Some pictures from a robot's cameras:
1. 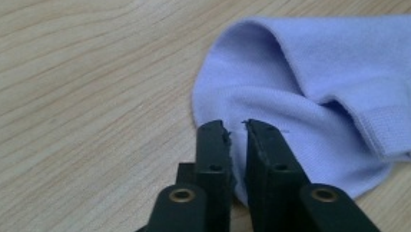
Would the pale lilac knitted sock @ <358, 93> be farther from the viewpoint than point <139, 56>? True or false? False.
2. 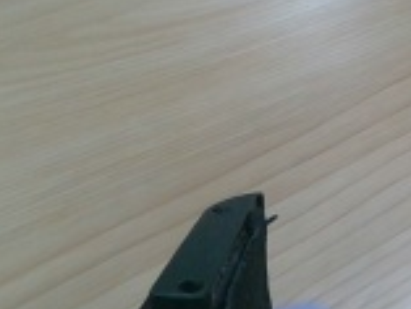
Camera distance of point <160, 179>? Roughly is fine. Depth: 21 centimetres.
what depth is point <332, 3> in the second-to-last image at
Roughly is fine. Around 16 centimetres.
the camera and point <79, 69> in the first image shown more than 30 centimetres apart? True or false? False.
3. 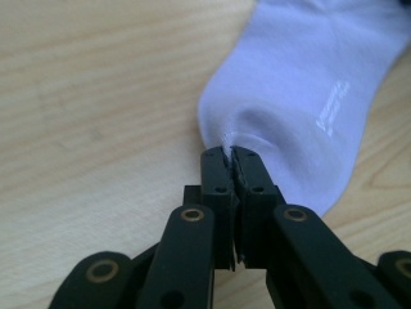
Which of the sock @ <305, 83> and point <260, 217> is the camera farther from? The sock @ <305, 83> is more distant.
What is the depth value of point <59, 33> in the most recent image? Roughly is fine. 15 centimetres from the camera.
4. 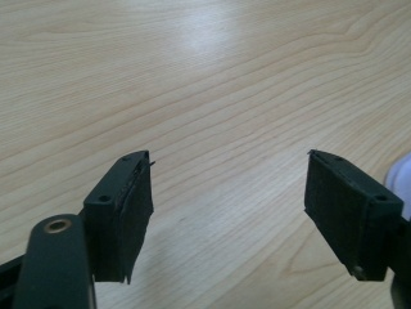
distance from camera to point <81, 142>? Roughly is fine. Close to 16 centimetres.
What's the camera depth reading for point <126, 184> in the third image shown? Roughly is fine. Around 12 centimetres.
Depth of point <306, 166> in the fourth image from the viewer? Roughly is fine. The camera is 17 centimetres from point <306, 166> in the fourth image.
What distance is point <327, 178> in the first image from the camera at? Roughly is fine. Depth: 9 centimetres.
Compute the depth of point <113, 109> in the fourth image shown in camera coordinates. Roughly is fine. The camera is 18 centimetres from point <113, 109> in the fourth image shown.
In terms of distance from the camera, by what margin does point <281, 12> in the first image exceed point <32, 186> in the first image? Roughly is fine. Point <281, 12> in the first image is farther by 5 centimetres.
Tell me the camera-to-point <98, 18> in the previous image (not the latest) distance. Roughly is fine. 15 centimetres, roughly.
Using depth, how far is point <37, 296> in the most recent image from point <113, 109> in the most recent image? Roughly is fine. Just about 14 centimetres.
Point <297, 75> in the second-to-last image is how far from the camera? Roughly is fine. Its depth is about 14 centimetres.
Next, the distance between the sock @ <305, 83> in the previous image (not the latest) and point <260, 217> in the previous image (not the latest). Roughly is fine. About 9 centimetres, straight-line.
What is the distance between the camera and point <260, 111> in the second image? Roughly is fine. It's roughly 23 centimetres from the lens.
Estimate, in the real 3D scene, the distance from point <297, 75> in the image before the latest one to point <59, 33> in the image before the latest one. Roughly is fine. Straight line: 13 centimetres.
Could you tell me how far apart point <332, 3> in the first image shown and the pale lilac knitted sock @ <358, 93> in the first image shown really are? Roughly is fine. 8 centimetres or so.
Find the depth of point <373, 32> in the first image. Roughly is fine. Somewhere near 12 centimetres.
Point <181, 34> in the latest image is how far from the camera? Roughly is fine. I'd estimate 22 centimetres.
